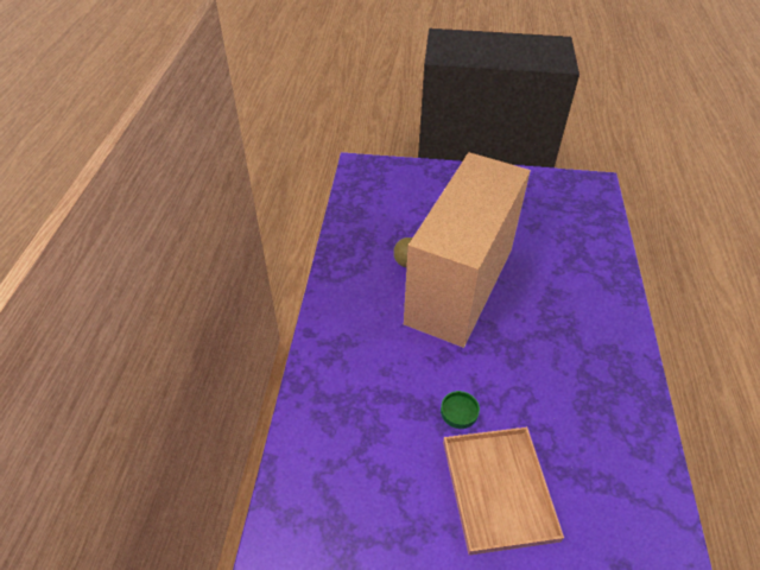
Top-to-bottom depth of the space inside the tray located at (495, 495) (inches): 0.5
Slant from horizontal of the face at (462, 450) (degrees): 0
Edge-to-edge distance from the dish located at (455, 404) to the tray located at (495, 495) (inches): 0.7
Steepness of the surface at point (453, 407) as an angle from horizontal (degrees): 0
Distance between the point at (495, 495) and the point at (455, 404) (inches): 5.9
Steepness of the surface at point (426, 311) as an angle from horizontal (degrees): 90
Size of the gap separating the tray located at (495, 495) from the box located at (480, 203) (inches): 6.4
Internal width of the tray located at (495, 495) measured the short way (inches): 4.7
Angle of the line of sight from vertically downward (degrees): 42
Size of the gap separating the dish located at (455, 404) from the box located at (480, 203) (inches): 3.6
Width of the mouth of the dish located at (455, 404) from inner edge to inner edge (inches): 2.1
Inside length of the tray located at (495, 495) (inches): 6.1
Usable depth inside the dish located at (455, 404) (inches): 0.4
